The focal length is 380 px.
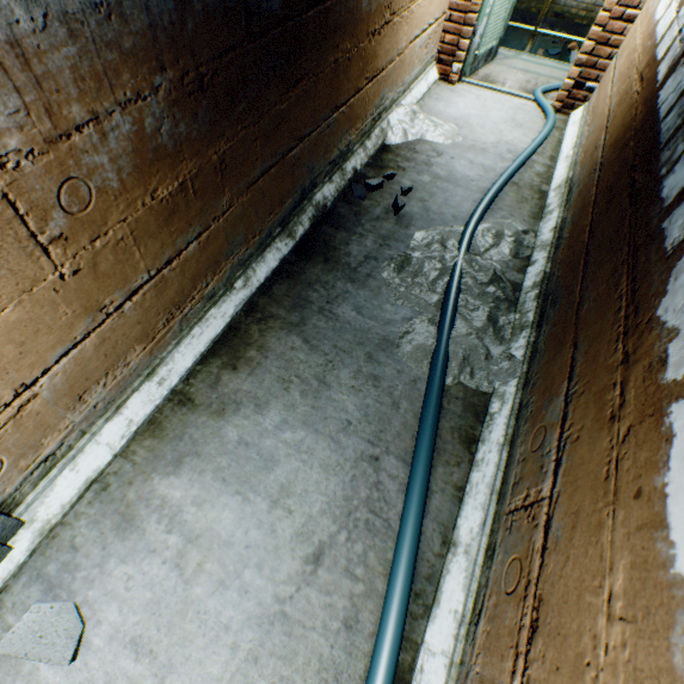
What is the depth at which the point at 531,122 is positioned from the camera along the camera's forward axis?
4029mm

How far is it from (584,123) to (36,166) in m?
4.42

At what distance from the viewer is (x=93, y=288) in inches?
53.4

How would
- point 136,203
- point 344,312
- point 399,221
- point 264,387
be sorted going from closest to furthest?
1. point 136,203
2. point 264,387
3. point 344,312
4. point 399,221

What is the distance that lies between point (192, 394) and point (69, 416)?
0.57 metres

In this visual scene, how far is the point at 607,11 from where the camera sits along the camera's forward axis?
11.3ft

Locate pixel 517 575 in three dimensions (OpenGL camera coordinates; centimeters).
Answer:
(54, -73, -125)

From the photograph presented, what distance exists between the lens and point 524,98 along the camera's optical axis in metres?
4.31

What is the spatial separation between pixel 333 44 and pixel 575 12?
7.72m

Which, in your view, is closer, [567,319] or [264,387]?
[567,319]

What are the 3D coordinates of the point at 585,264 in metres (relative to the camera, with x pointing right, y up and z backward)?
(1.18, 0.38, -1.89)

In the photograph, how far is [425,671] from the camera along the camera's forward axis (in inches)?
56.4

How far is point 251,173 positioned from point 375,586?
2.01m

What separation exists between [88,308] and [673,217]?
203 cm

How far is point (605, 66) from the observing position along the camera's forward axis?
3.75 m

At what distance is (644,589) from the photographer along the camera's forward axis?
30.3 inches

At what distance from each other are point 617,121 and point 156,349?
313 centimetres

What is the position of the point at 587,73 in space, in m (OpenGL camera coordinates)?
(2.48, 2.72, -3.85)

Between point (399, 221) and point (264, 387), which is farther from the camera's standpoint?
point (399, 221)

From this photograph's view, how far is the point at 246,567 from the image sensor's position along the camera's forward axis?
5.26 feet

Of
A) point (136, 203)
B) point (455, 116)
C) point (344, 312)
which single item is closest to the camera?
point (136, 203)

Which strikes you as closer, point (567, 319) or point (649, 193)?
point (649, 193)

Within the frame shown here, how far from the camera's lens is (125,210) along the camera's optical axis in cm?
134
